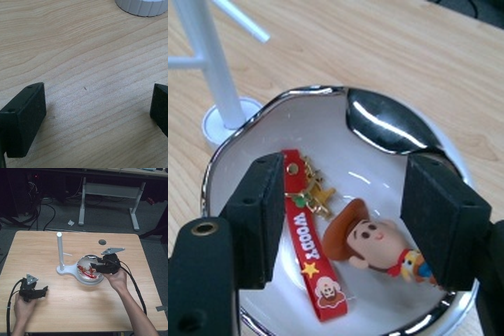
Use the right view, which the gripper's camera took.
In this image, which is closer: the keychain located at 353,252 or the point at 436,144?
The point at 436,144
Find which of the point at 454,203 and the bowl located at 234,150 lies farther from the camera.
The bowl located at 234,150
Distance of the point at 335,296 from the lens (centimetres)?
Approximately 17.0 centimetres
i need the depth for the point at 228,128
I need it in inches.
Approximately 10.3 inches
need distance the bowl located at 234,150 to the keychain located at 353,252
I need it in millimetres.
Approximately 88 millimetres
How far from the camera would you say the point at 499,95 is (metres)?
Approximately 0.299 metres
